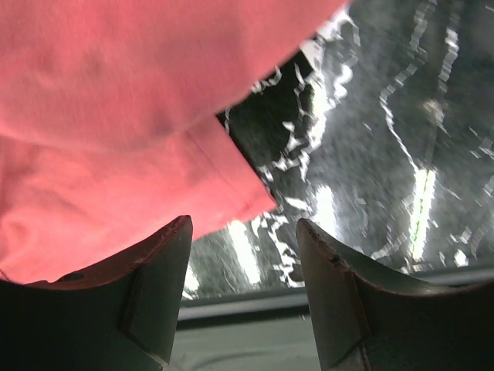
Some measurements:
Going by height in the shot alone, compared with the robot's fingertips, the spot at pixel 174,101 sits higher.
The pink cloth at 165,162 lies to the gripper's left.
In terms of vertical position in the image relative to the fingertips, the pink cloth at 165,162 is further up.
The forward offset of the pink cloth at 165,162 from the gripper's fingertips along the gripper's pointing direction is 25 millimetres.
